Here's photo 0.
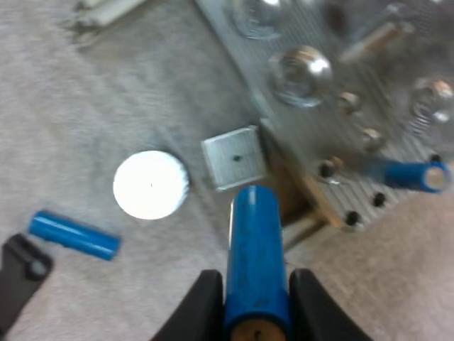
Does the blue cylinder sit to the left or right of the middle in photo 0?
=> left
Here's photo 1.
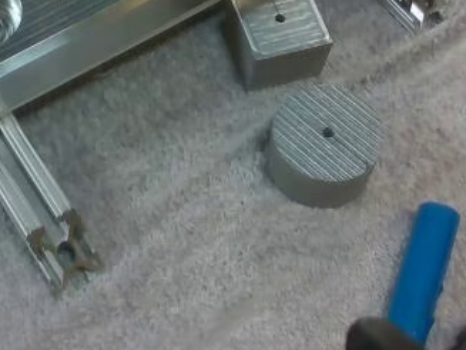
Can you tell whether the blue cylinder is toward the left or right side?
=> right
